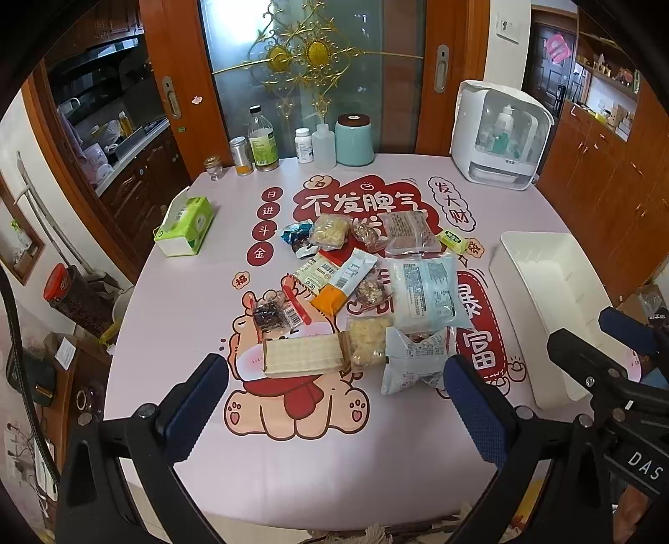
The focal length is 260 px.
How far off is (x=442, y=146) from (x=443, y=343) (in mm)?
664

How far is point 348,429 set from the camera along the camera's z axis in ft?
0.966

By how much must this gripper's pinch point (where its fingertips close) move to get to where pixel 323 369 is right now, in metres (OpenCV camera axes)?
(-0.012, 0.082, 0.205)

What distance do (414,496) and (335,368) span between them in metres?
0.213

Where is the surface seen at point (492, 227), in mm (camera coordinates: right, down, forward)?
(366, -128, 499)

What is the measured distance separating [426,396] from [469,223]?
39.1 centimetres

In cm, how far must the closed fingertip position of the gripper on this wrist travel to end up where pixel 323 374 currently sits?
23.1

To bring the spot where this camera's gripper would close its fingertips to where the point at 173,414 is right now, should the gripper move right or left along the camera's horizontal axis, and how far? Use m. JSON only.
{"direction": "left", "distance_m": 0.052}

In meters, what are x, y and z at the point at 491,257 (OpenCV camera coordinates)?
(0.323, -0.054, 0.450)

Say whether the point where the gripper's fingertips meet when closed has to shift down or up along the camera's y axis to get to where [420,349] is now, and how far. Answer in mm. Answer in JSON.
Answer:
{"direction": "down", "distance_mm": 48}

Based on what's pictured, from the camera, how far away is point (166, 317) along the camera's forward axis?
404mm

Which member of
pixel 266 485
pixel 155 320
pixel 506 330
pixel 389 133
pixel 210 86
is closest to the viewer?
pixel 266 485

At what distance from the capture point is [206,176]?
69.3cm

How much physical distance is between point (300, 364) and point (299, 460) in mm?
133

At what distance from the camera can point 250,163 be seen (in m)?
0.647

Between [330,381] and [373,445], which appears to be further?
[330,381]

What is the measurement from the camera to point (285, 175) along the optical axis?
64.4 centimetres

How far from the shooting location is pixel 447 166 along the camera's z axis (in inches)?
25.86

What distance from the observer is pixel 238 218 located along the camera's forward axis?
0.547m

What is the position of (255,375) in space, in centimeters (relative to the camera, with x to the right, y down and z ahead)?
(-11.1, 13.2, 34.3)

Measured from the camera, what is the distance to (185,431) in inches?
2.63

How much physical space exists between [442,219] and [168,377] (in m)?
0.613

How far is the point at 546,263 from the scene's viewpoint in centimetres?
42.6

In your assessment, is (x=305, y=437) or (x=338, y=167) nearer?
(x=305, y=437)

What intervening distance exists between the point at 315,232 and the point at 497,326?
1.162ft

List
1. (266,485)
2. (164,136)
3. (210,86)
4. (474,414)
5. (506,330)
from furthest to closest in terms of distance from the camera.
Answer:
(164,136), (210,86), (506,330), (266,485), (474,414)
